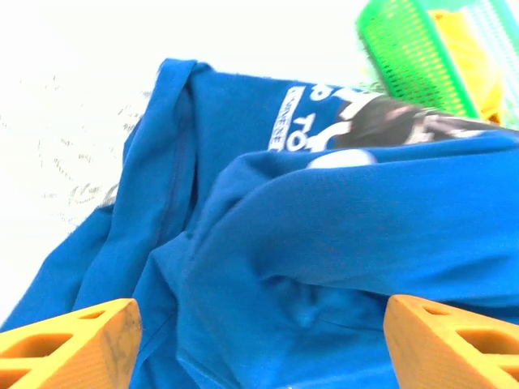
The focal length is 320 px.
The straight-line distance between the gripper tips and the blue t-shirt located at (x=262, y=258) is 3.2 cm.
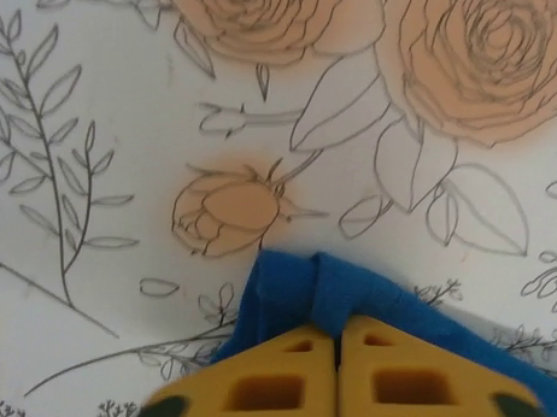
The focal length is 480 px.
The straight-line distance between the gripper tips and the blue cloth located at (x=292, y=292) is 1.5 cm.
